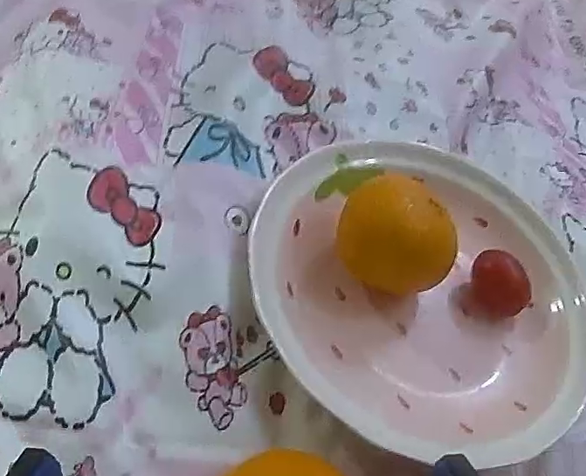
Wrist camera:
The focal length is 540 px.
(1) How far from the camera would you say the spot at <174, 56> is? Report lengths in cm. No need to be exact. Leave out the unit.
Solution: 35
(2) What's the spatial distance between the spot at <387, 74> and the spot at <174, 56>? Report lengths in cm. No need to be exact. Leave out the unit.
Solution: 15
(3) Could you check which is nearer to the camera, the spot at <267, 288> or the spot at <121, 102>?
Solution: spot at <267, 288>
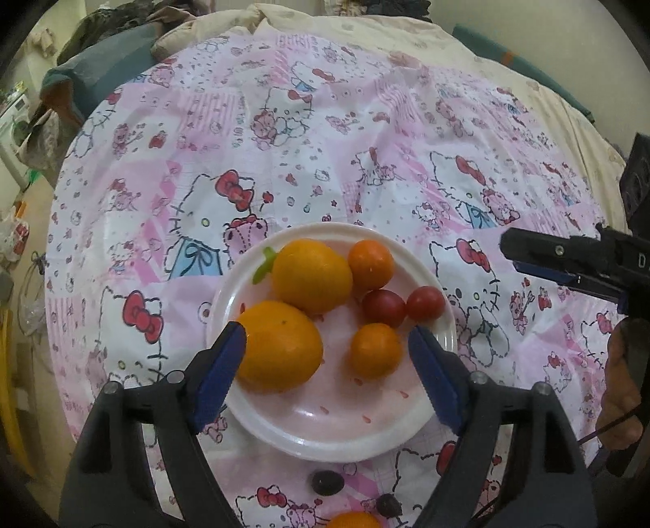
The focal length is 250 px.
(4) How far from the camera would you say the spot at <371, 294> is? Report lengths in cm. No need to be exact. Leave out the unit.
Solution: 20
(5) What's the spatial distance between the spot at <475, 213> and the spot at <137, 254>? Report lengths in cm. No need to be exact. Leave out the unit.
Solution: 38
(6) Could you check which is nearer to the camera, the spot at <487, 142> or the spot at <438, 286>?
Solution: spot at <438, 286>
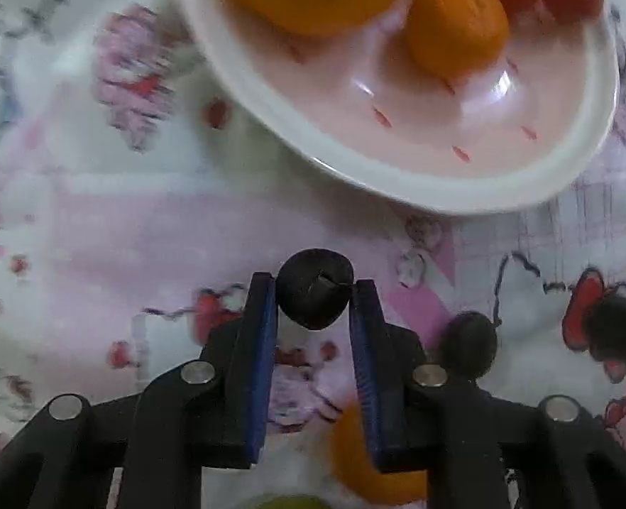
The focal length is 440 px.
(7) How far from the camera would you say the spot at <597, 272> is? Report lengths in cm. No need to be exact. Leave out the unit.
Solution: 17
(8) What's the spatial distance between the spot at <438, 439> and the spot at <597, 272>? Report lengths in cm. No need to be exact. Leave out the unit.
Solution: 14
